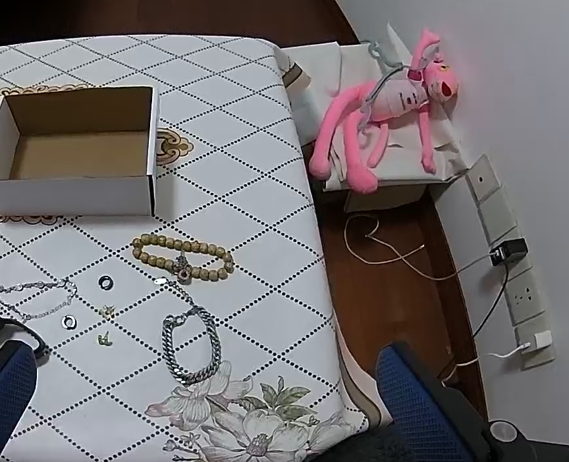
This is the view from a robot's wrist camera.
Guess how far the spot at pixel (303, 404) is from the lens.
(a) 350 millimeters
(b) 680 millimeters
a
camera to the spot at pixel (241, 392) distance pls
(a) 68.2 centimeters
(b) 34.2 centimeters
b
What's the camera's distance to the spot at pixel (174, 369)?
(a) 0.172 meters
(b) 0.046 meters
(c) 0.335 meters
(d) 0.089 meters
c
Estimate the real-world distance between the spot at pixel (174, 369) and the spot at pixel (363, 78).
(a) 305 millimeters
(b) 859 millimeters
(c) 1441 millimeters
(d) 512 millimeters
b
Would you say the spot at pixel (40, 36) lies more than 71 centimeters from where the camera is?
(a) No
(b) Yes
b
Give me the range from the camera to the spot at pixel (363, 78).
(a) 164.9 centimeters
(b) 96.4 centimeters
b
